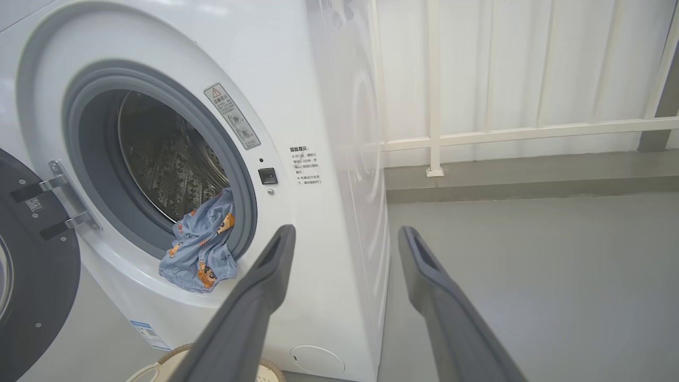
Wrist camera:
What depth does the camera see the surface at (154, 52) at, in inches?

11.3 inches.

What depth does the camera see the surface at (114, 249) at, in inches?

19.0 inches.

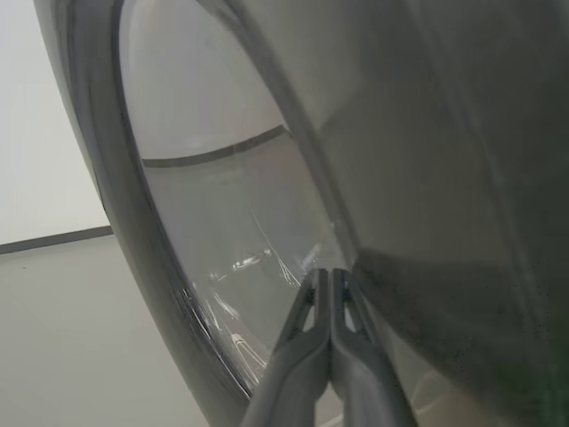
What depth does the camera see the surface at (90, 412) at, in inches?

29.8 inches.

What depth does the camera see the surface at (46, 375) at, in inches?

34.6 inches.

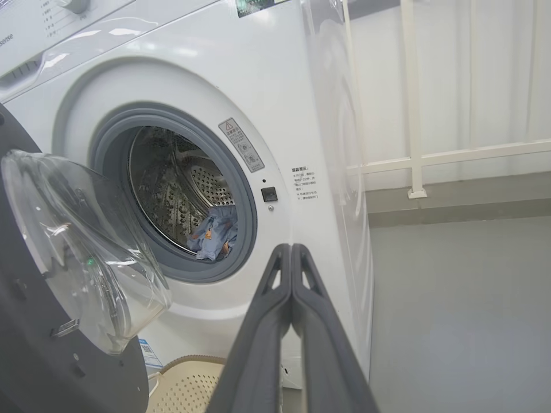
What depth does the camera see the surface at (287, 131) at, in inches?

13.7 inches.

What depth does the camera see the surface at (516, 259) at, in inches?

30.5 inches.

